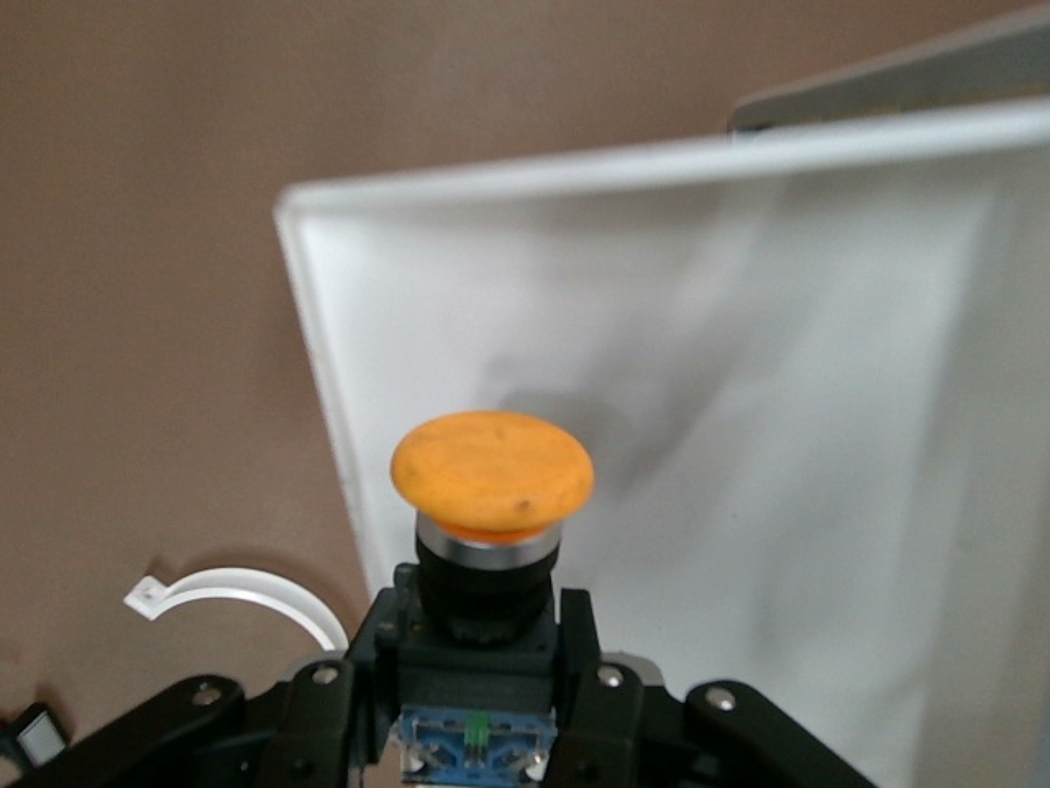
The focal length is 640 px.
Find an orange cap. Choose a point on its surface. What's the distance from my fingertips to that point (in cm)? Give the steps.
Where the fingertips would meet: at (487, 627), depth ≈ 16.4 cm
Orange cap: at (494, 475), depth ≈ 11.8 cm
Ahead = object depth − fingertip depth = 11.8 − 16.4 = -4.6 cm
Right of the fingertips ≈ 0.4 cm
Down from the fingertips ≈ -4.5 cm
Total distance = √(ahead² + right² + down²) = √((-4.6)² + 0.4² + (-4.5)²) = 6.4 cm
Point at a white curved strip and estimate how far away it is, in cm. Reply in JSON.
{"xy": [274, 591], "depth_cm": 46.6}
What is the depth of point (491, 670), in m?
0.125
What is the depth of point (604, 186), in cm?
16.0
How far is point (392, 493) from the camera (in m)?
0.194
